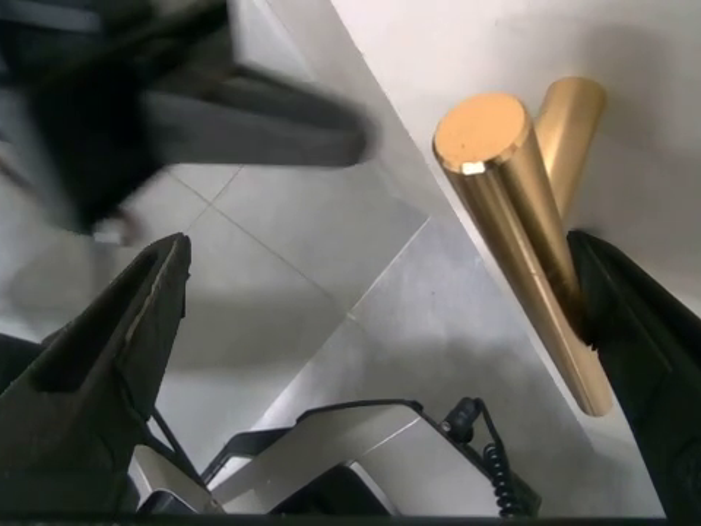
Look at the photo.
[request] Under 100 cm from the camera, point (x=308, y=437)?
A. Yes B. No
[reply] A
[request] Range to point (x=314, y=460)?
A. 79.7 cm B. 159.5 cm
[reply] A
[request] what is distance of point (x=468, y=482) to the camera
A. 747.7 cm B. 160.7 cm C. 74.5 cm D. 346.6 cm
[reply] C
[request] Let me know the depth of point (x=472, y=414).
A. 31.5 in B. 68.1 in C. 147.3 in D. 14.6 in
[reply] A
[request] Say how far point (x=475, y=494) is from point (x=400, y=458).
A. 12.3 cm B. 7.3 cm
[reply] A
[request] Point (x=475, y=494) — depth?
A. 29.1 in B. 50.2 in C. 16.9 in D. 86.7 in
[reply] A
